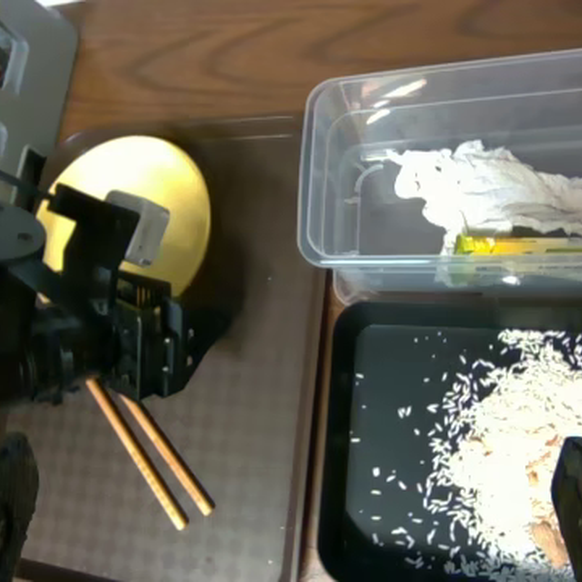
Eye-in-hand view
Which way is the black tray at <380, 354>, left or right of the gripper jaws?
right
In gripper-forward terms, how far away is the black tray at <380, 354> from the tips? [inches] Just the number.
10.5
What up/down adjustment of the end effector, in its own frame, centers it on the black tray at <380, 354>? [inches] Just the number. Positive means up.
-5.4
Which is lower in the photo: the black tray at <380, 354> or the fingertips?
the fingertips
